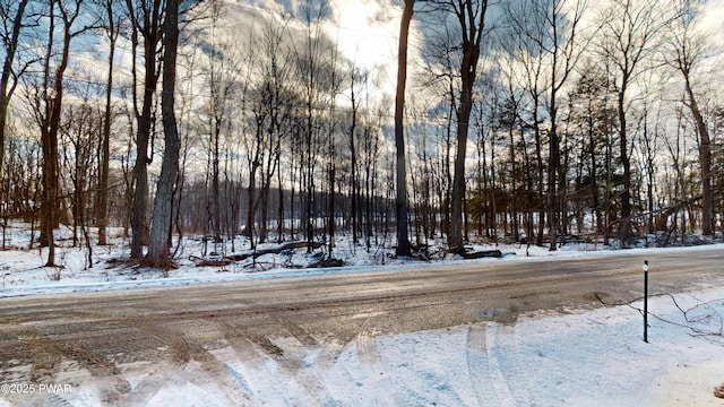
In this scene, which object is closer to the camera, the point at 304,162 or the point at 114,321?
the point at 114,321

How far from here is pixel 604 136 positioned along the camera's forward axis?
28.8 m

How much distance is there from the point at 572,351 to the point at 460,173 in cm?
1240

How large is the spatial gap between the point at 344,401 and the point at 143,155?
14831 mm

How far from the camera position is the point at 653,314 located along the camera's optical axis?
5.49m

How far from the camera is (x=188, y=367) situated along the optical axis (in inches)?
129

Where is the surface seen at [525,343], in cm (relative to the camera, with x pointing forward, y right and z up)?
(417, 198, -169)

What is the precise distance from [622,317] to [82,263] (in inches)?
671

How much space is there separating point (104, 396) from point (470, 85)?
16.6 meters

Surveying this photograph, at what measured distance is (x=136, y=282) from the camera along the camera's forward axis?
27.1 ft

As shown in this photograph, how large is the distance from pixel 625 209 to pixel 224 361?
26.0 metres

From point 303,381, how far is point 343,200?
49.7 m

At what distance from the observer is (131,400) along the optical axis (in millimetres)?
2705

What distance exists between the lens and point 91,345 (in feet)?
12.5

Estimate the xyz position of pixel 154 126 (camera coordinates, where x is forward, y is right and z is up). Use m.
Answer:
(18.69, -11.26, 4.20)

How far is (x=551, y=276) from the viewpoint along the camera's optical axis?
873 centimetres

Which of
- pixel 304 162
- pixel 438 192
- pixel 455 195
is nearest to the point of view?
pixel 455 195

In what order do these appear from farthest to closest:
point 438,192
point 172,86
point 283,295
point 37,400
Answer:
1. point 438,192
2. point 172,86
3. point 283,295
4. point 37,400

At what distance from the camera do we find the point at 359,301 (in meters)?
6.02

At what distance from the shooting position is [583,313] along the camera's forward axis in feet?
17.8

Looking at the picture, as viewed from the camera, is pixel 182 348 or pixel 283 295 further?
pixel 283 295

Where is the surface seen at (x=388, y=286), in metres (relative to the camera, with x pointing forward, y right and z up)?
(7.45, 0.57, -1.80)

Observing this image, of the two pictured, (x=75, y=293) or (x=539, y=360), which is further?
(x=75, y=293)
